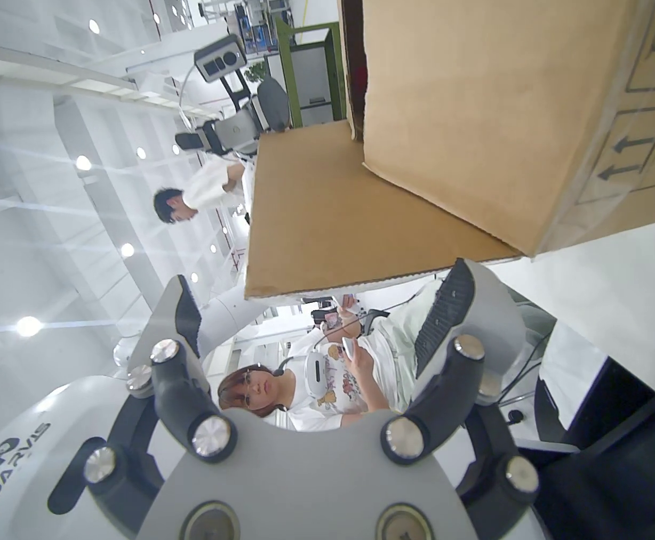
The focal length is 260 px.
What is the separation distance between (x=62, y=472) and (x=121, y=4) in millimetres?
7720

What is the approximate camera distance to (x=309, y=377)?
88.3cm

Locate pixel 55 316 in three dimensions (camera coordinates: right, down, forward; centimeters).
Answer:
(-431.7, 75.7, 367.7)

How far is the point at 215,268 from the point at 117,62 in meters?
5.019

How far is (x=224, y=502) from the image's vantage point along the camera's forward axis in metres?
0.047

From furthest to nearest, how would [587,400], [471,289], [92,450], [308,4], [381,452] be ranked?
1. [308,4]
2. [587,400]
3. [92,450]
4. [471,289]
5. [381,452]

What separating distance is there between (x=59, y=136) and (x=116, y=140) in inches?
39.15

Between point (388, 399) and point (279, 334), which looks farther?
point (279, 334)

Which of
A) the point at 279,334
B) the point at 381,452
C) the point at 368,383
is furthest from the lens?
the point at 279,334

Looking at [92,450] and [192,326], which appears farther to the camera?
[92,450]

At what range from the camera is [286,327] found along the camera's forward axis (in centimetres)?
765.5

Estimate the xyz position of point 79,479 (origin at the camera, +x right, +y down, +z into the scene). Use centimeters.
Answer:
(-22.6, 19.3, 20.4)

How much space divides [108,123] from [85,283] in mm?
3113

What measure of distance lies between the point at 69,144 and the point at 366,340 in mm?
6127

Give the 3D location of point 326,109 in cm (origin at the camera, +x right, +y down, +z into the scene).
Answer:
(-1.0, -111.9, 170.6)

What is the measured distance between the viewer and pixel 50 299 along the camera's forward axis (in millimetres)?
3616

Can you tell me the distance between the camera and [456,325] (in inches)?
3.19

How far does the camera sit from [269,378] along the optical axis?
0.893m

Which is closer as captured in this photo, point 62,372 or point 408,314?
point 408,314

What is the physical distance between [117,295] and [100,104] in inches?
146.31

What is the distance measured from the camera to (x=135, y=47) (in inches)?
184.46

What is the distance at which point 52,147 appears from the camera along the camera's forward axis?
3.680m

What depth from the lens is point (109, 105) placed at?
4.528 metres
